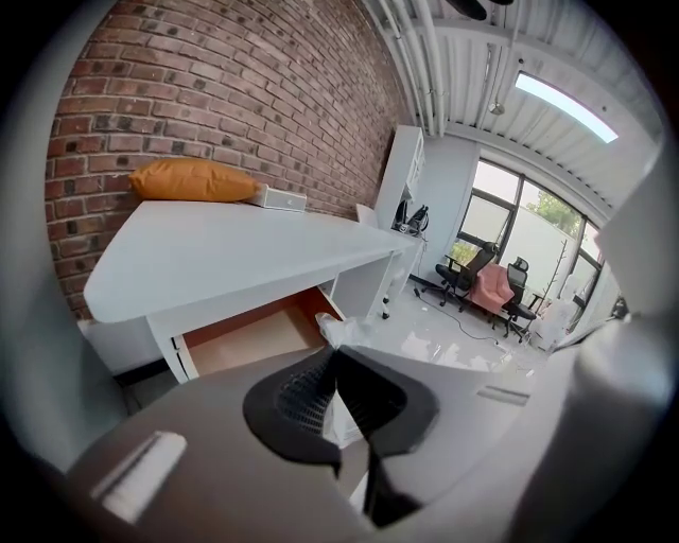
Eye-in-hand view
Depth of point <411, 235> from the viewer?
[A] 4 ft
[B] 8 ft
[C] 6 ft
[C]
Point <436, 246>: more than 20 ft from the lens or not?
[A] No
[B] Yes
[A]
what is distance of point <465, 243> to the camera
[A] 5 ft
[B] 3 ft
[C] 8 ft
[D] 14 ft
[C]
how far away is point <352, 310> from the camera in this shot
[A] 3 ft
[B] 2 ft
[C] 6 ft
[A]
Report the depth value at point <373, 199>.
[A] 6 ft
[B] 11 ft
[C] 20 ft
[A]
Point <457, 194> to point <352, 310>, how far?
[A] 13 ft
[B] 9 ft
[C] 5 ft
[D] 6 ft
[B]
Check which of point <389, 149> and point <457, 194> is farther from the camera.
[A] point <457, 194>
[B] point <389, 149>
[A]
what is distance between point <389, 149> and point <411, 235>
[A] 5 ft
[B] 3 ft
[B]
